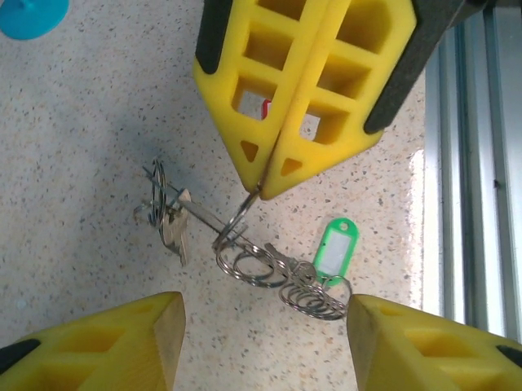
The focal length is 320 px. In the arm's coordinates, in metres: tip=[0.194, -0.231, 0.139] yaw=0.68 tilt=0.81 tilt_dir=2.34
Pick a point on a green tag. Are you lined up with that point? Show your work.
Green tag: pixel (334, 248)
Going straight down, the gripper lands at: (284, 308)
Error right in the image: about 0.036 m
Error up in the image: about 0.040 m
Image right, in the arm's axes = (cos(yaw), sin(yaw)) = (cos(0.68), sin(0.68)) = (0.778, 0.629)
Image up, in the arm's axes = (-sin(yaw), cos(yaw)) = (-0.629, 0.778)
Move = error right * image right + error up * image up = 0.036 * (0.778, 0.629) + 0.040 * (-0.629, 0.778) = (0.003, 0.054) m
Target = tip + move = (0.194, -0.231) + (0.003, 0.054) = (0.197, -0.177) m
Distance to move = sqrt(0.003^2 + 0.054^2) = 0.054 m
Lined up (within 0.02 m)? 0.054 >= 0.02, so no
